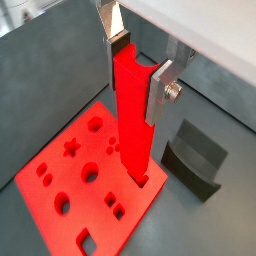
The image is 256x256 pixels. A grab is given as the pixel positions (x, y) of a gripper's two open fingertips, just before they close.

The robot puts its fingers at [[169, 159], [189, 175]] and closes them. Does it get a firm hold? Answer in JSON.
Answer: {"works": false, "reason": "too_narrow"}

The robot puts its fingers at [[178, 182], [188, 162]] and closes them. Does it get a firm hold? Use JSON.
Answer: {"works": true}

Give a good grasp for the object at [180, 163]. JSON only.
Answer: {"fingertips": [[177, 184], [190, 162]]}

